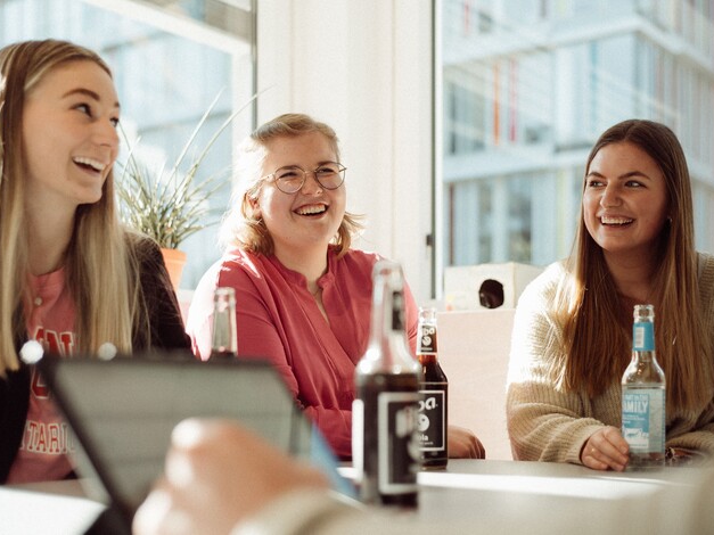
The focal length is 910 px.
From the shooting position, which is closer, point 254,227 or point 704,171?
point 254,227

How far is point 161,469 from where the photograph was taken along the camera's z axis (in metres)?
0.75

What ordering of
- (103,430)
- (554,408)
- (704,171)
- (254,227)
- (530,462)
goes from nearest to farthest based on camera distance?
(103,430) < (530,462) < (554,408) < (254,227) < (704,171)

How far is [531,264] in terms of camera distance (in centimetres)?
308

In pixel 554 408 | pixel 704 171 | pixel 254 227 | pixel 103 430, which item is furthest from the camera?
pixel 704 171

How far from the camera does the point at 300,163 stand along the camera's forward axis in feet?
7.32

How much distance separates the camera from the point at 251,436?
1.50 feet

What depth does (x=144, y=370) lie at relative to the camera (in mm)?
816

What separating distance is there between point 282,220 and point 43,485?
3.82 ft

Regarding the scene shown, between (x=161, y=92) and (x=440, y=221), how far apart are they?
1.09 meters

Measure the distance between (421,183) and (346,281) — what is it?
114 centimetres

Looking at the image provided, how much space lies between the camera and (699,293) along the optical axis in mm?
2046

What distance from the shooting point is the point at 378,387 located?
855 millimetres

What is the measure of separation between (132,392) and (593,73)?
2635 millimetres

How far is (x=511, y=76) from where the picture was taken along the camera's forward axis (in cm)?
329

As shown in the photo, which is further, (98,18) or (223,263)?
(98,18)

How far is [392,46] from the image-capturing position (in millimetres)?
3376

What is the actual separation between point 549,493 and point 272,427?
1.20 ft

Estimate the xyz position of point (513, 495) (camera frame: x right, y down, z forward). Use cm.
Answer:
(18, 26, 106)

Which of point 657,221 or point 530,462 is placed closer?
point 530,462

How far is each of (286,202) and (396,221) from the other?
3.85 feet

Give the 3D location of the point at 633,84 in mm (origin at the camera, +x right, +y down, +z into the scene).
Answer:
(909, -601, 3018)

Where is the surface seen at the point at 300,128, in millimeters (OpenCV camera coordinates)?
(-142, -348, 2273)
